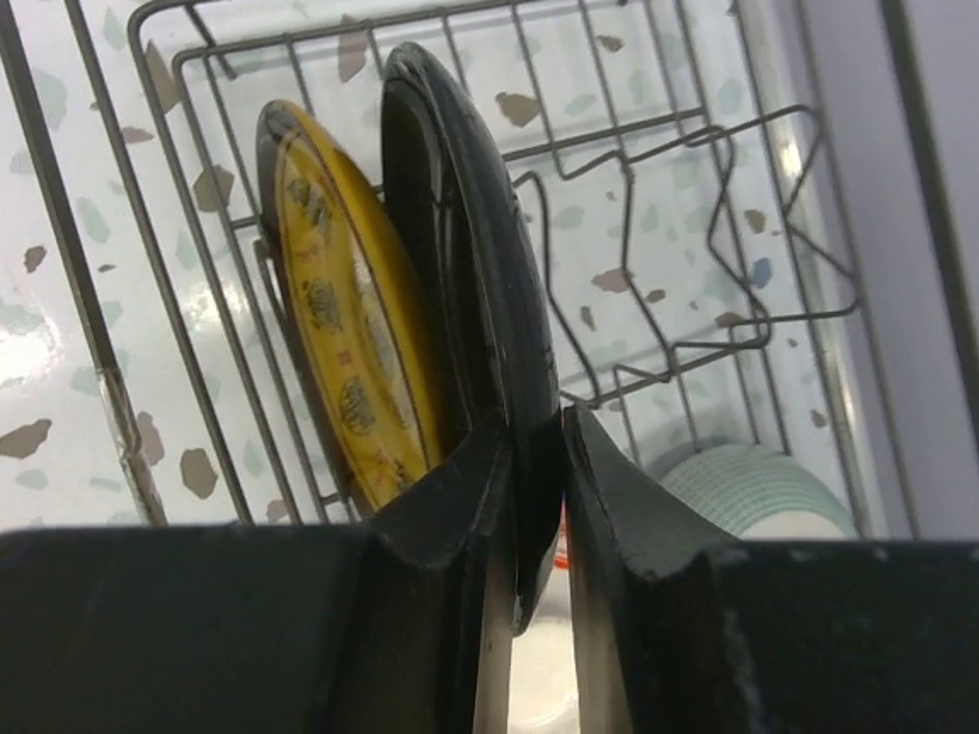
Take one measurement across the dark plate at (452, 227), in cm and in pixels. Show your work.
Actual size ~ 10.6 cm
Edge pixels: (401, 44), (556, 538)
Size in pixels = sqrt((556 - 401)**2 + (538 - 44)**2) = 518 px
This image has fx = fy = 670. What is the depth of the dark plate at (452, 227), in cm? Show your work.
Distance from the camera = focal length * actual size / size in pixels = 670 * 10.6 / 518 = 13.7 cm
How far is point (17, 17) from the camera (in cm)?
24.1
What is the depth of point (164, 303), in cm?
25.3
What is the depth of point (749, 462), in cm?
29.4
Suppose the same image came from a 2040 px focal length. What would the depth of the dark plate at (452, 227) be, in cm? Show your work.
Distance from the camera = focal length * actual size / size in pixels = 2040 * 10.6 / 518 = 41.7 cm
